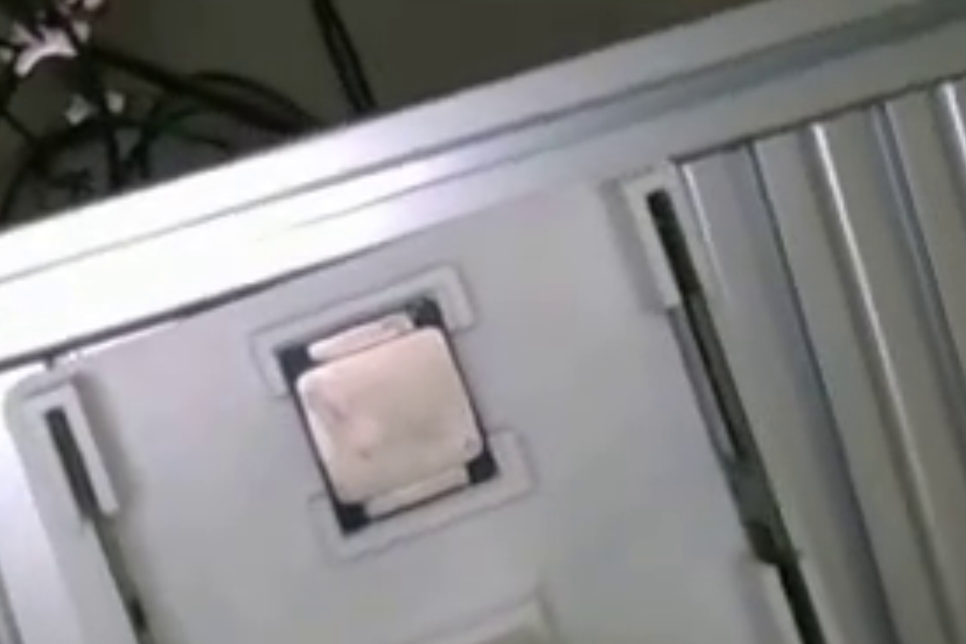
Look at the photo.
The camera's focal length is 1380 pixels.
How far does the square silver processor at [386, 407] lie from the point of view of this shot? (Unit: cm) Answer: ~36.7 cm.
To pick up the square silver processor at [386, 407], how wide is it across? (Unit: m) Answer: ~0.043 m.
